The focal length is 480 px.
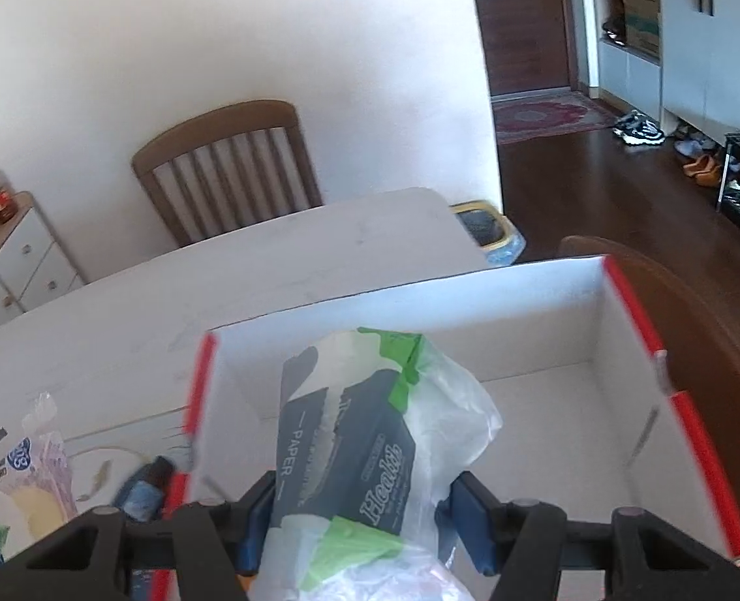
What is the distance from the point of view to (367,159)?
1.29 metres

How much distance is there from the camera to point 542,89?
2802 mm

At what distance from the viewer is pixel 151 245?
1.34 meters

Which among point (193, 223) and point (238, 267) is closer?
point (238, 267)

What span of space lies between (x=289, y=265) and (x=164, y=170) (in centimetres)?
81.9

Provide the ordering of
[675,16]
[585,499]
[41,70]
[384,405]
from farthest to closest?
[675,16]
[41,70]
[585,499]
[384,405]

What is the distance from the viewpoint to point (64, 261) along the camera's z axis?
4.143 feet

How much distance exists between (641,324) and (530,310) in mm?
88

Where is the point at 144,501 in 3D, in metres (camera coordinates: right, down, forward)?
(-0.182, 0.156, 0.336)

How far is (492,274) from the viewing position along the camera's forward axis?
30.7 cm

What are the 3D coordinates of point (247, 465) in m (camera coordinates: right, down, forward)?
(-0.090, 0.118, 0.331)

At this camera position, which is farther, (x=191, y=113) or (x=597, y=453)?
(x=191, y=113)

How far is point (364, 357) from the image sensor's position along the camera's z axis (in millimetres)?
122

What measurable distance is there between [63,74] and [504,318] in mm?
1244

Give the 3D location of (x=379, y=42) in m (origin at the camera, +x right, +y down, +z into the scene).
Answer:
(0.023, -0.646, 1.091)

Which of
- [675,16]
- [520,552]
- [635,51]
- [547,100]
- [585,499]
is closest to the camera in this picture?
[520,552]

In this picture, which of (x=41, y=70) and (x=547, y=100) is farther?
(x=547, y=100)

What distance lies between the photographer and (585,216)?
1.79 meters

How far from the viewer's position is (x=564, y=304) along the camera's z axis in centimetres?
32.1

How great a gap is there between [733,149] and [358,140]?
1462mm

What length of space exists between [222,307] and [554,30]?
2.96 m

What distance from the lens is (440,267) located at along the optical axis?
495mm

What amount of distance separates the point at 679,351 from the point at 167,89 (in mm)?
1202
